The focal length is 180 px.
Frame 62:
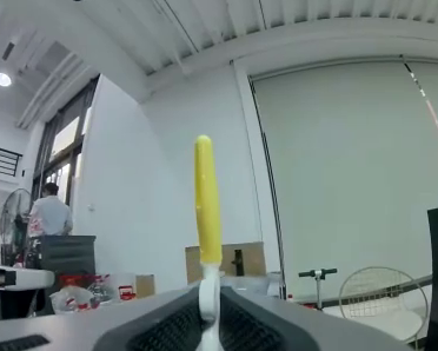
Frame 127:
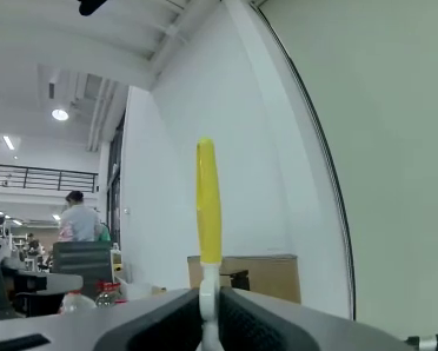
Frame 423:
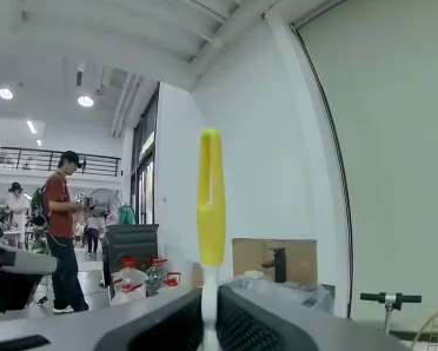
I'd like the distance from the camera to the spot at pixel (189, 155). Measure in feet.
6.2 feet

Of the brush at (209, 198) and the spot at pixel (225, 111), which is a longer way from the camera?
the spot at pixel (225, 111)

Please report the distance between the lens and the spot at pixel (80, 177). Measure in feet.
18.0 feet

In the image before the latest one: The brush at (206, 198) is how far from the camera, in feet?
0.4 feet

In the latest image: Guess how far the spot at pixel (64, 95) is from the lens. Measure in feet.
15.0 feet

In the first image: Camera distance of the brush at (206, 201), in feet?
0.4 feet

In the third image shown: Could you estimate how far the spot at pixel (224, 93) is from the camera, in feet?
5.1 feet

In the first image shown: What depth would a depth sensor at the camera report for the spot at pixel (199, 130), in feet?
5.3 feet

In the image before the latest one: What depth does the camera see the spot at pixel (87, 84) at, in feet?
13.7 feet

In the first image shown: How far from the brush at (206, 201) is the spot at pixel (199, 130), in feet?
5.1 feet

